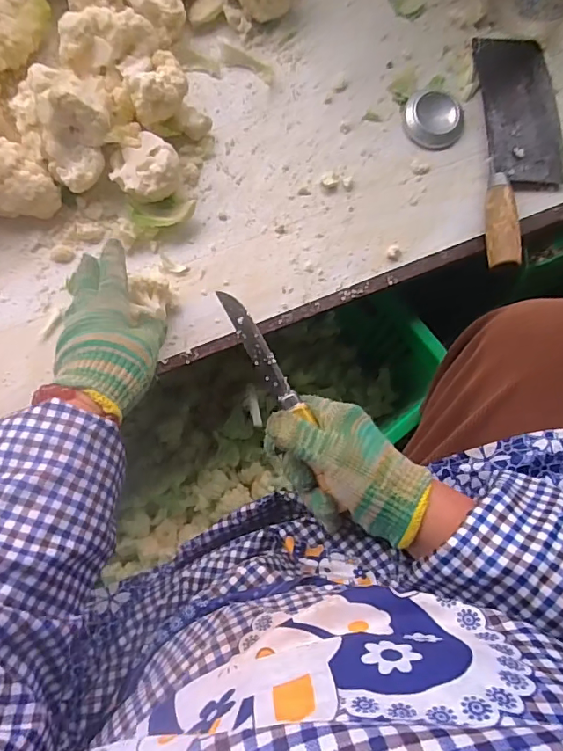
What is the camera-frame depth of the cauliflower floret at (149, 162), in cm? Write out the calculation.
Opposite edges: (144, 131), (144, 203)
Real span parallel to the image plane: about 7.0 cm
Span in pixels = 203 - 131 = 72 px
Focal length: about 500 px
Depth = focal length * real span / span in pixels = 500 * 7.0 / 72 = 48.6 cm
